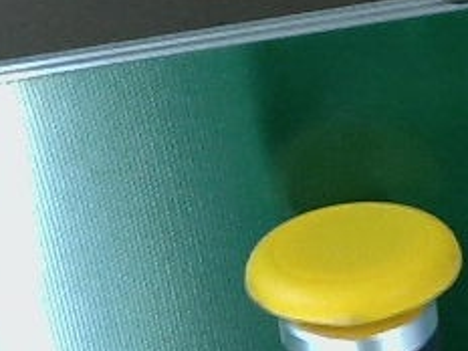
The range from the camera to the yellow-capped button at (352,265) is 168 mm.
A gripper closing on the yellow-capped button at (352,265) needs an opening of about 39 mm.
